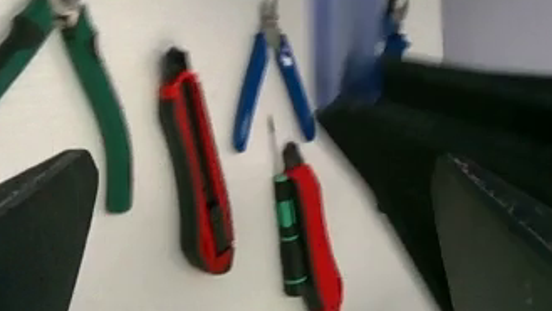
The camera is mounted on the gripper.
What distance is the red-and-black utility knife at (183, 111) from the robot's fingertips? In m, please. 0.274 m
How much more must the gripper move forward for its fingers to be level with the dark green screwdriver at (291, 251)? In m, please. 0.150 m
Which way is the dark green screwdriver at (291, 251) from the fingertips, left or right, and how far? In m, please. 0.008 m right
